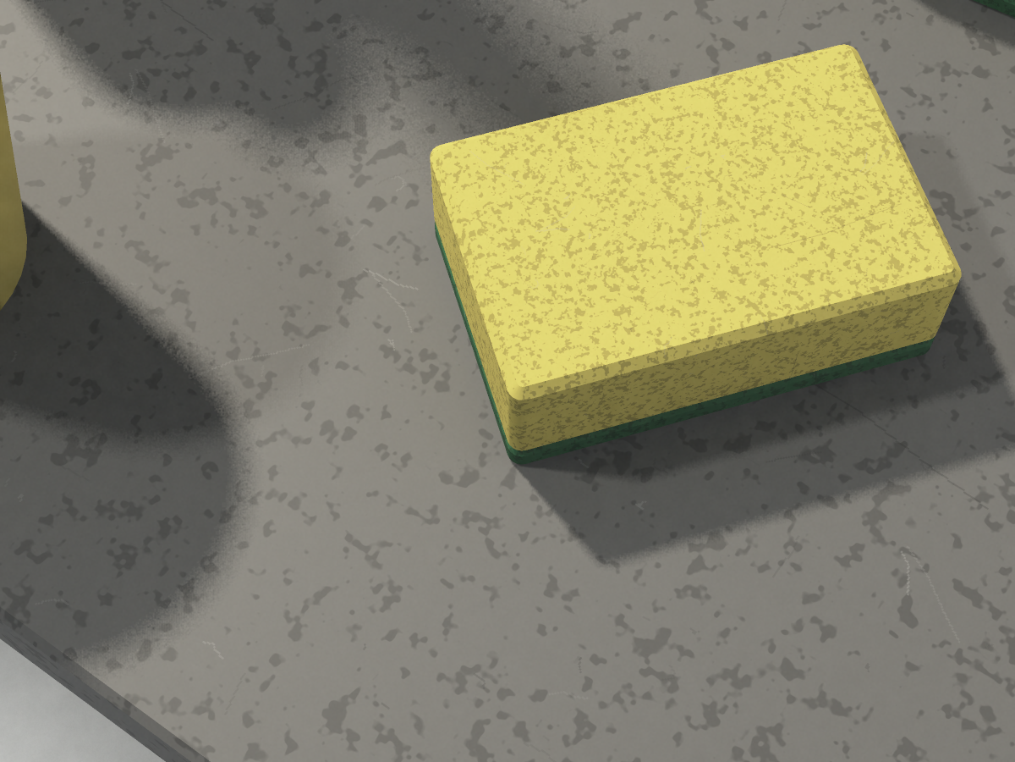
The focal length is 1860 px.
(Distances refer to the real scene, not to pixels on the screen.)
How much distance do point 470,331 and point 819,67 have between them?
0.310 ft

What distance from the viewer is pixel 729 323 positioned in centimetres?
37.3

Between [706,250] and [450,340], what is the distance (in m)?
0.06

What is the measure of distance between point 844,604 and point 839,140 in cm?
9.7

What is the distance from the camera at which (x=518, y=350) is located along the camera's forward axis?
0.37 metres

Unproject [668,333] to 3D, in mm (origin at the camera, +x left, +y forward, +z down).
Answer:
(-32, 372, -10)

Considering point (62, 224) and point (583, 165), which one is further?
point (62, 224)

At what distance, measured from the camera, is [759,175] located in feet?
1.27

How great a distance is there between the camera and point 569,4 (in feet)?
1.48

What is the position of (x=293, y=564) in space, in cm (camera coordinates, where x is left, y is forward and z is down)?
(4.4, 38.6, 3.8)

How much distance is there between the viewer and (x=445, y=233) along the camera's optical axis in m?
0.40

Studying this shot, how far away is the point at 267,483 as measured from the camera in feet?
1.29

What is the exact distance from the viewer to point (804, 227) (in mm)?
383

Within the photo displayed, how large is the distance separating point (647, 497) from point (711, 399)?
0.03m

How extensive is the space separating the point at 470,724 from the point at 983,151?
180 millimetres

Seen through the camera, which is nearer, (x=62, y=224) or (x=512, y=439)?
(x=512, y=439)

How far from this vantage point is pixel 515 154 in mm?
391

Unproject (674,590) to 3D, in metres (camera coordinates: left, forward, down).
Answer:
(-0.034, 0.383, 0.043)

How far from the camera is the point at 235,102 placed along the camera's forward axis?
1.437 feet

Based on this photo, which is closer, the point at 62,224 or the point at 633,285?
the point at 633,285

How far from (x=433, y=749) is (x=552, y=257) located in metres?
0.10
